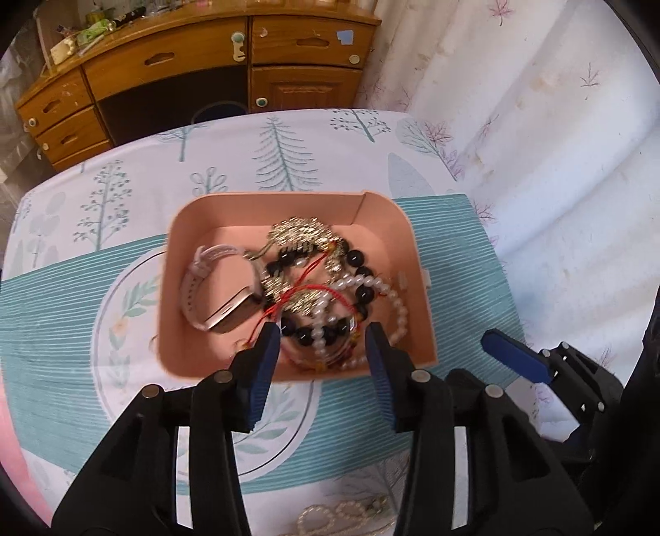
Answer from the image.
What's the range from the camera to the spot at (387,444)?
0.160 meters
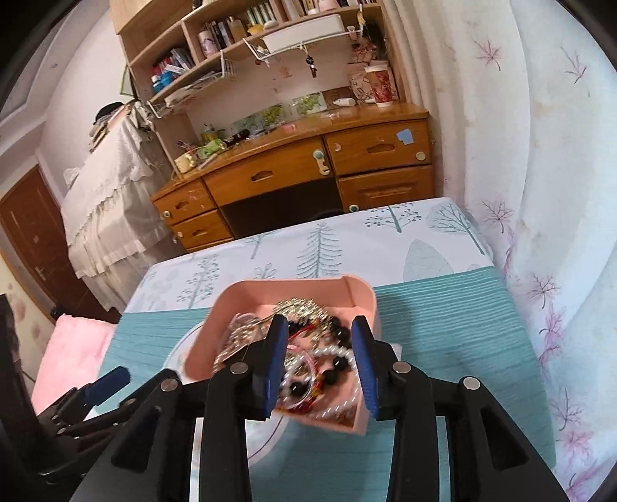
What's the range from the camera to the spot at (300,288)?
0.244 meters
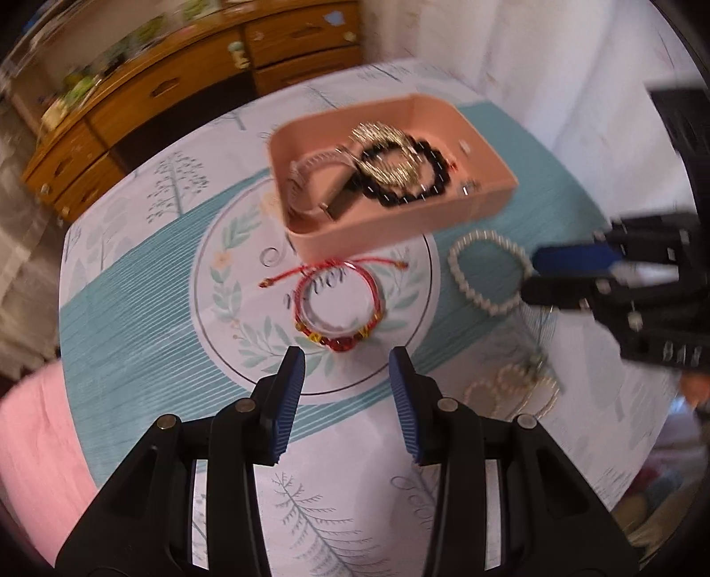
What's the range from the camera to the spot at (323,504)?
0.141 meters
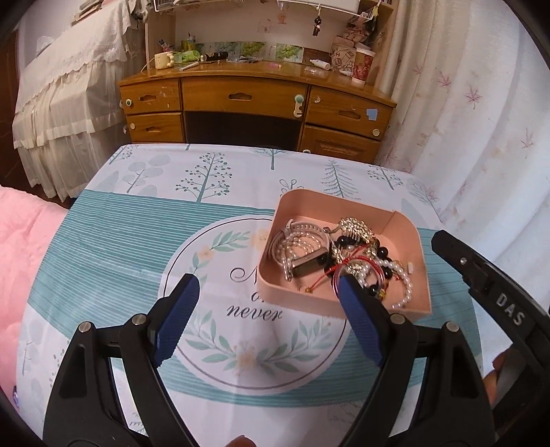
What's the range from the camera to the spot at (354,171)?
0.368 meters
